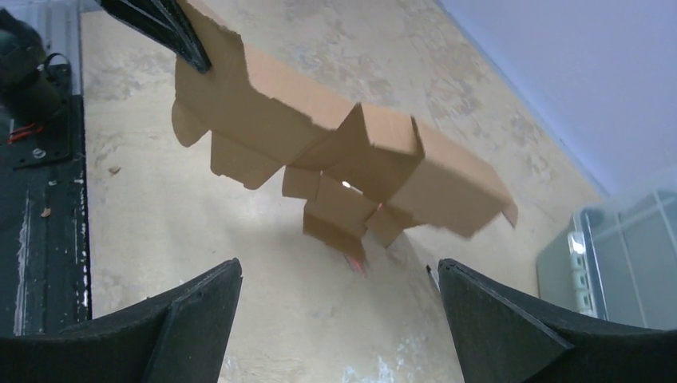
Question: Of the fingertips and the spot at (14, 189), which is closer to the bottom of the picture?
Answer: The fingertips

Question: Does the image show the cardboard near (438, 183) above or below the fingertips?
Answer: Above

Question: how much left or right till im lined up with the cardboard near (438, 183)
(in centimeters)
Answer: Right by 7.4 centimeters

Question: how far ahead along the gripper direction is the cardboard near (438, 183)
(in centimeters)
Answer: Around 10.6 centimeters

